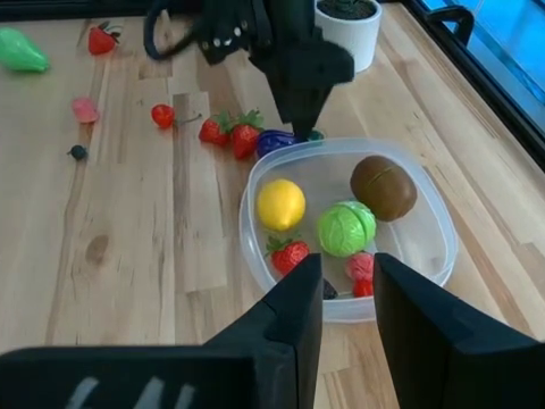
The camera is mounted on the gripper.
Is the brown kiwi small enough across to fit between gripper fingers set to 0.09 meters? Yes
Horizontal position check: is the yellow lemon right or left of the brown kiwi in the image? Left
